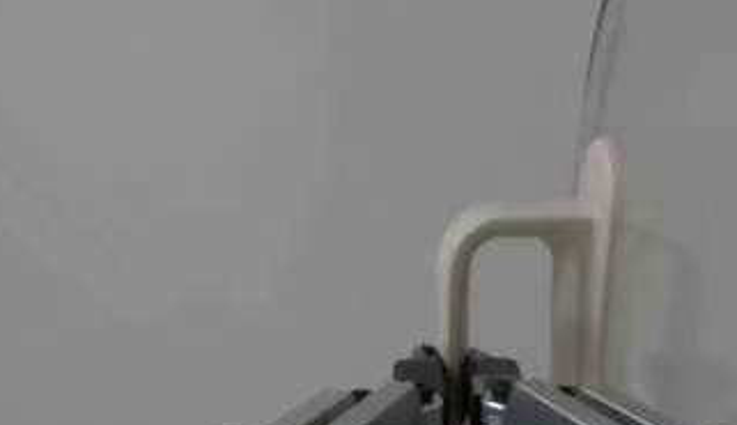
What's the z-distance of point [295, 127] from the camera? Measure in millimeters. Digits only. 551
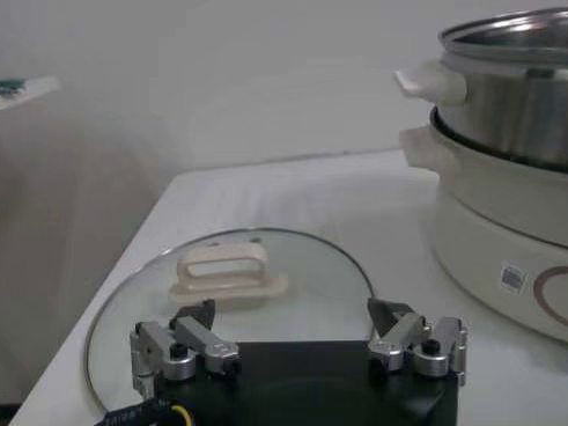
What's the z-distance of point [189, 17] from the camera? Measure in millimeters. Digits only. 604
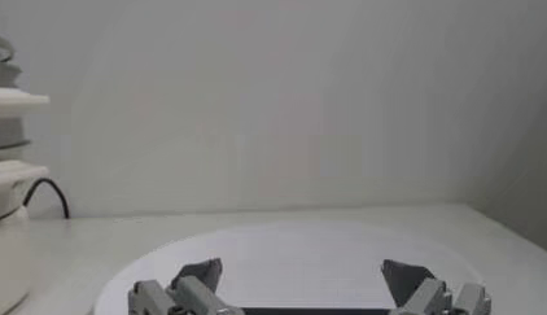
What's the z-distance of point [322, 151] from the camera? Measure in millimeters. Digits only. 705
